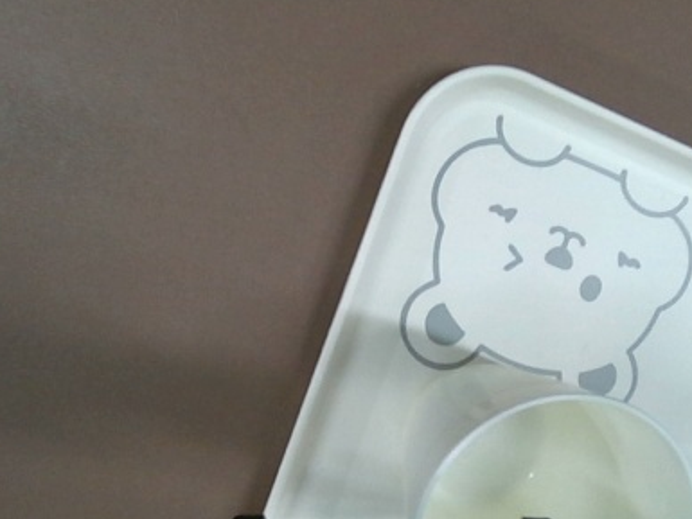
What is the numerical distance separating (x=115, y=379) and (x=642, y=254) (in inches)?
7.42

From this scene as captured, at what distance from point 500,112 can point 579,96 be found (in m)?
0.032

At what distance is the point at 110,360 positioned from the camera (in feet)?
0.783

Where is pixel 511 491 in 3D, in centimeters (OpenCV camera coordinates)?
(6.0, 8.4, 24.2)

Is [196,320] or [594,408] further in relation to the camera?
[196,320]

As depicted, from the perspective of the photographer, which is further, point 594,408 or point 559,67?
point 559,67

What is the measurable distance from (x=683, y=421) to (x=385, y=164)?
149mm

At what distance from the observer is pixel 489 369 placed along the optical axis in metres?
0.242

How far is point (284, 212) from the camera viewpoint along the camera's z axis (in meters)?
0.240

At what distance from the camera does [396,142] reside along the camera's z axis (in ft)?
0.790

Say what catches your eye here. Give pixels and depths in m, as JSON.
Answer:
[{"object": "cup", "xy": [574, 500], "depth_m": 0.230}]

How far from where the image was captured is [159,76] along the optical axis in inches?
9.26

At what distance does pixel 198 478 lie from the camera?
0.796 feet

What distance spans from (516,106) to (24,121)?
158mm

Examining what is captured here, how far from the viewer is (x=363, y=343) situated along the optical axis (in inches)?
9.39

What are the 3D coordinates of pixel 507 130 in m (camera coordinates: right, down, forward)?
(0.056, -0.044, 0.237)

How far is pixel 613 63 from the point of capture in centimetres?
24.3
